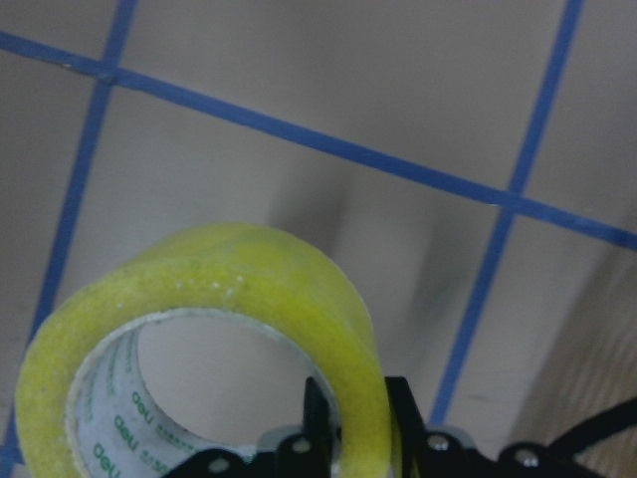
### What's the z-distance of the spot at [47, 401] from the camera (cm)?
12.8 cm

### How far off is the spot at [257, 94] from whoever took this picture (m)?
0.260 m

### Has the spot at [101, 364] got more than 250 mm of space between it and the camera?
Nope

